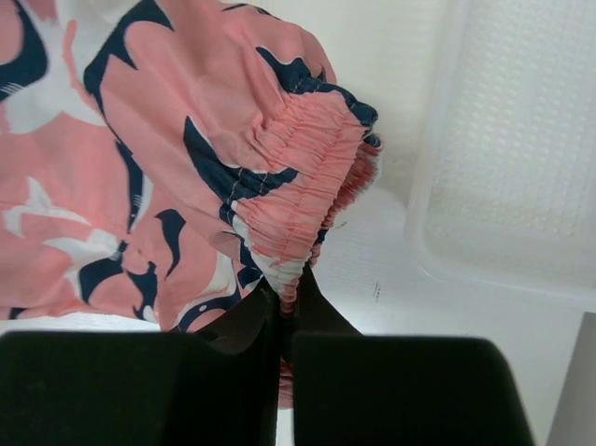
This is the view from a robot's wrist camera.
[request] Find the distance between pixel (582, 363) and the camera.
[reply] Depth: 40.3 centimeters.
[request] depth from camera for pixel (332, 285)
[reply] Pixel (332, 285) sits about 36.8 centimeters away.
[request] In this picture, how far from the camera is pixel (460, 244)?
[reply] It's about 37.3 centimeters away.
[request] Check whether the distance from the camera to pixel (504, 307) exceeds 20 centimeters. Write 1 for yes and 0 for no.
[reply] 1
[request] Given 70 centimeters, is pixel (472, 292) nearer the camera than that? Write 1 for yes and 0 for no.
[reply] 1
